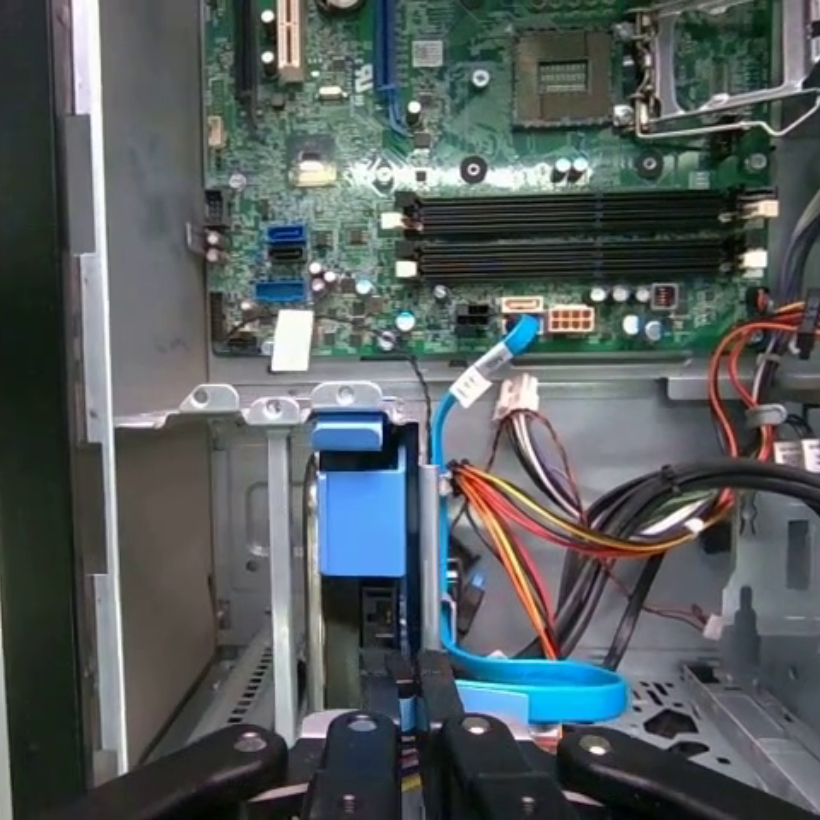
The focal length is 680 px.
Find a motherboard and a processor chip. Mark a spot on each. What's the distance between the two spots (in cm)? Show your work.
Motherboard: pixel (431, 171), depth ~ 29.8 cm
Processor chip: pixel (559, 67), depth ~ 29.0 cm
Offset across the image ~ 7.0 cm
Depth offset = 29.8 - 29.0 = 0.8 cm
Distance = sqrt(offset across the image**2 + depth offset**2) = sqrt(7.0**2 + 0.8**2) = 7.0 cm
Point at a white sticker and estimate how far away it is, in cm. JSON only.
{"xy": [294, 325], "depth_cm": 25.0}
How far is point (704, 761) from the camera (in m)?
0.246
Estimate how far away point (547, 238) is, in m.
0.293
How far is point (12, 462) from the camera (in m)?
0.158
